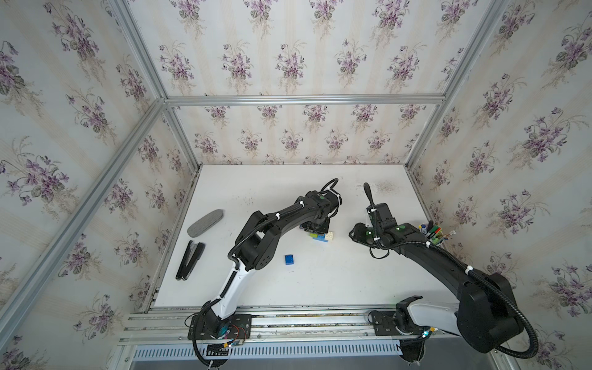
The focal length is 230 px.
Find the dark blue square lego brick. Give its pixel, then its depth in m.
(289, 258), 0.878 m
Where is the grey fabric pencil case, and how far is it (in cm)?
(202, 224), 94.6 cm
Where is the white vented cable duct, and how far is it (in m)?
(175, 353), 0.697 m
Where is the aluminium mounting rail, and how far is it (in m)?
(269, 320), 0.765 m
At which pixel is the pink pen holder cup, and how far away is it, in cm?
(434, 234), 84.8 cm
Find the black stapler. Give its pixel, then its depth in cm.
(194, 252), 88.1 cm
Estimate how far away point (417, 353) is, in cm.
70.1
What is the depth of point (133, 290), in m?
0.78
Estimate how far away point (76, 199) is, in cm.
59.1
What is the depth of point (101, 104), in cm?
67.0
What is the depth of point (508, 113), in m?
0.72
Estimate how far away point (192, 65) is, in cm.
87.1
